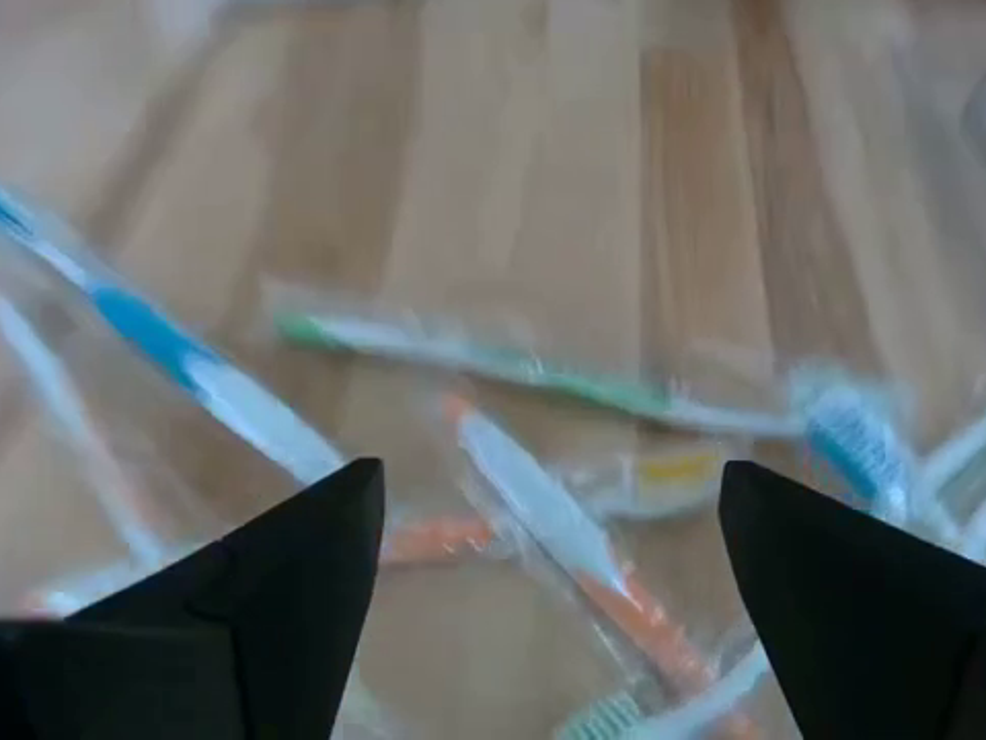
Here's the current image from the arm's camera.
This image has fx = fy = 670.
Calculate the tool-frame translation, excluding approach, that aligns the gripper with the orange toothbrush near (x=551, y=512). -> Right by 0.2 inches, down by 1.7 inches.
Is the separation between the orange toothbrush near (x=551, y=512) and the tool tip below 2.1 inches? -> No.
